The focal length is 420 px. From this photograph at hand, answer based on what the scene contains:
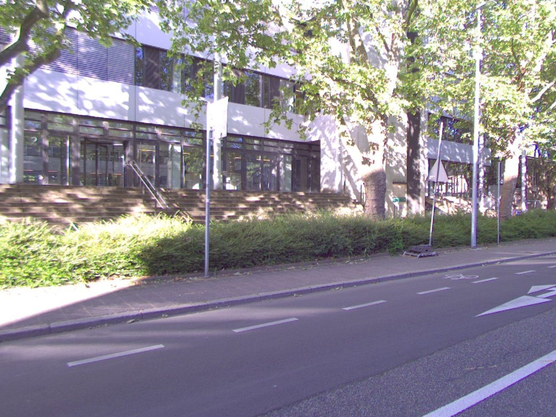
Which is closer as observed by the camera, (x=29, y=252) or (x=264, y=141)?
(x=29, y=252)

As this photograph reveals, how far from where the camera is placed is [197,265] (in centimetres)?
911

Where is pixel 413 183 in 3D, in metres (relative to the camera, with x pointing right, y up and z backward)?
(8.41, 1.47, -25.79)

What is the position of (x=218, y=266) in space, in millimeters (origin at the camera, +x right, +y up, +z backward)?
(-1295, -1227, -9408)

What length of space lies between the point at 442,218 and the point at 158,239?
40.1 feet

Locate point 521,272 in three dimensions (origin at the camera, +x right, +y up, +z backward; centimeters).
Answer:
(587, -148, -986)

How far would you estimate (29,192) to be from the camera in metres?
14.4

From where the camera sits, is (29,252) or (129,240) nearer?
(29,252)

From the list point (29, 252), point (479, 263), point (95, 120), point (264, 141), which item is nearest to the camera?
point (29, 252)

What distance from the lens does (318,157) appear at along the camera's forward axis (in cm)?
3028

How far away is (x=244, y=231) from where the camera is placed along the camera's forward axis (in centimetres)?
1022

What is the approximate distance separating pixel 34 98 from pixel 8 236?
1346cm

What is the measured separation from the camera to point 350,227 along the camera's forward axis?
1210 centimetres

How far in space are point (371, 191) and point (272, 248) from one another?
450cm

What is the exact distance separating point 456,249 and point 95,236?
11.3m

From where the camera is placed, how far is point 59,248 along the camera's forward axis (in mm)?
7926

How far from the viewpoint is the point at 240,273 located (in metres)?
9.26

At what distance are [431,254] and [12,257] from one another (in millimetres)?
10526

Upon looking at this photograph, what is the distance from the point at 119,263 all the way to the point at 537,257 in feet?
40.5

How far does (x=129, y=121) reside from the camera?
2107 centimetres

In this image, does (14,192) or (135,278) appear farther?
(14,192)

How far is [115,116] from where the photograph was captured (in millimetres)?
20446

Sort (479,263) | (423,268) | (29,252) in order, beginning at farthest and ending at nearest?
(479,263) → (423,268) → (29,252)
